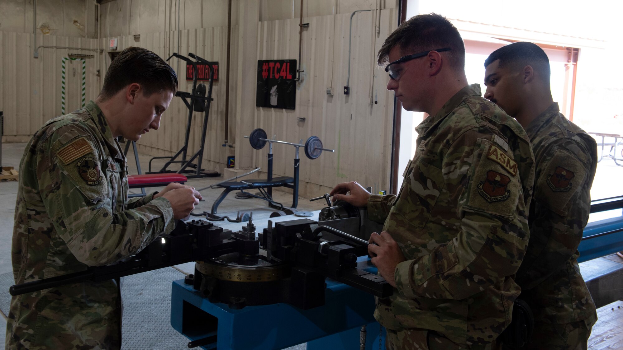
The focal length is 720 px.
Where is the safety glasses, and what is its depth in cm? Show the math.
Position in the image: (405, 59)
Edge pixels: (385, 71), (449, 47)
Apparent size = √((449 − 385)² + (71 − 47)²) = 68 px
True size ≈ 17.7 cm
Depth = focal length × true size / apparent size = 720 × 17.7 / 68 = 187.4 cm
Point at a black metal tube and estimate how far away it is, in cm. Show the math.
Position in the image: (49, 282)
Edge pixels: (8, 291), (92, 273)
Apparent size = √((92 − 8)² + (291 − 273)²) = 86 px
True size ≈ 20.2 cm
Depth = focal length × true size / apparent size = 720 × 20.2 / 86 = 169.1 cm
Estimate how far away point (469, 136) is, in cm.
165.0
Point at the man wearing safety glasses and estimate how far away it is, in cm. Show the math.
Position in the image: (448, 200)
Edge pixels: (441, 16), (453, 347)
Apparent size = √((453 − 441)² + (347 − 16)²) = 331 px
True size ≈ 79.5 cm
Depth = focal length × true size / apparent size = 720 × 79.5 / 331 = 172.9 cm
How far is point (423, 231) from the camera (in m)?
1.75
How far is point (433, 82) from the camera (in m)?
1.81
